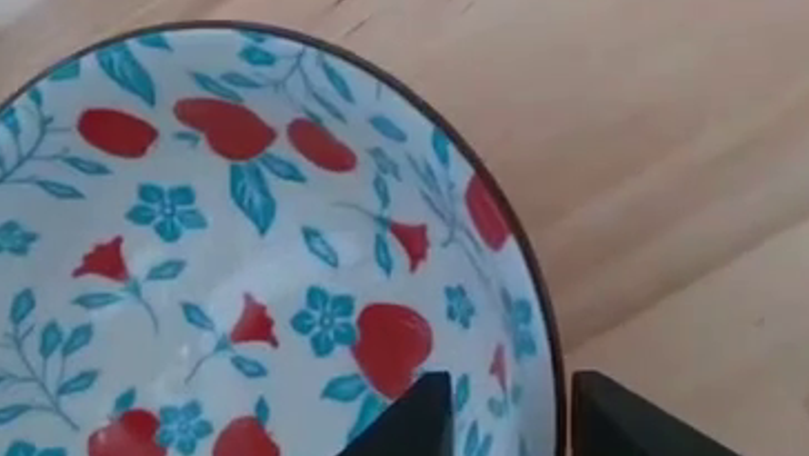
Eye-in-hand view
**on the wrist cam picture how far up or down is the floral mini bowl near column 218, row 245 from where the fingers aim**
up: 1.0 centimeters

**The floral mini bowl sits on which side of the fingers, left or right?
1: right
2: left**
2: left

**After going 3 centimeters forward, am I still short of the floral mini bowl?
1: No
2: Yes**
2: Yes

